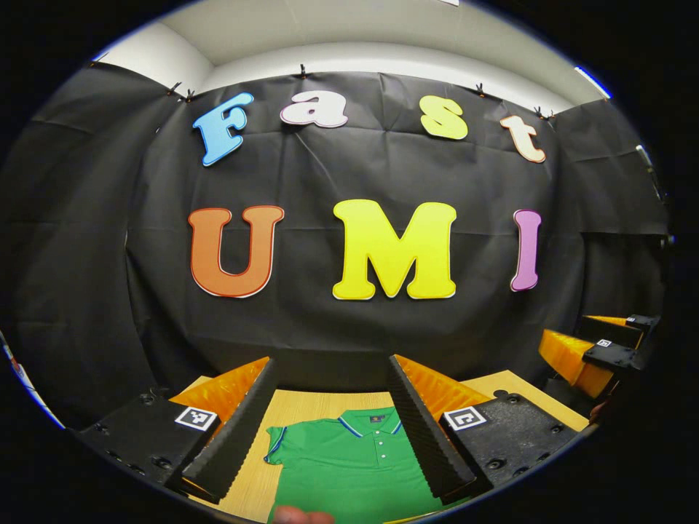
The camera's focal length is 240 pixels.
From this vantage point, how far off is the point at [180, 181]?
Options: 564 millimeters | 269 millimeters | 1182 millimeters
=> 564 millimeters
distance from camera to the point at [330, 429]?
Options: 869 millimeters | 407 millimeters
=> 407 millimeters
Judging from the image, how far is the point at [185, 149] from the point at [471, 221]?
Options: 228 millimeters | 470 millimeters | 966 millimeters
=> 966 millimeters
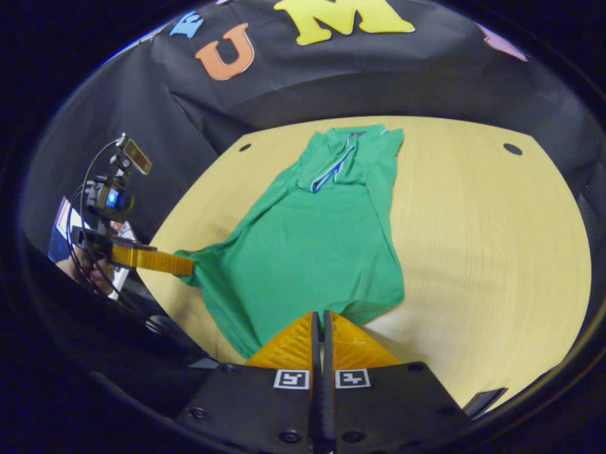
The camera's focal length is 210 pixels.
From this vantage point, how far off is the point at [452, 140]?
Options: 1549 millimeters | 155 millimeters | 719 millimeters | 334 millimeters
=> 334 millimeters
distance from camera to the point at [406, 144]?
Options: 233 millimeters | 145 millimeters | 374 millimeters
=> 374 millimeters
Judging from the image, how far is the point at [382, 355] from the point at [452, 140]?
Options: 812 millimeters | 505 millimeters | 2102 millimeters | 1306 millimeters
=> 505 millimeters
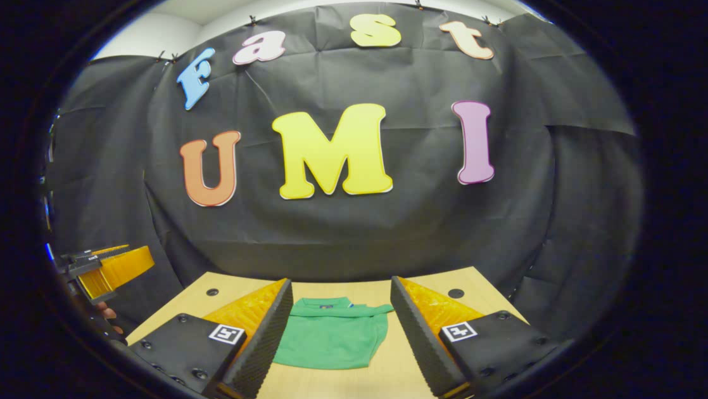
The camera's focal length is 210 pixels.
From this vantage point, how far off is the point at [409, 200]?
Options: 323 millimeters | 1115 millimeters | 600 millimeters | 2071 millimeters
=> 600 millimeters
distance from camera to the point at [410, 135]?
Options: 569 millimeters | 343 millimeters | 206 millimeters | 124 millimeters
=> 569 millimeters
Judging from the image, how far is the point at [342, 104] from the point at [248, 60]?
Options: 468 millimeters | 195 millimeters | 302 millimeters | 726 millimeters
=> 468 millimeters
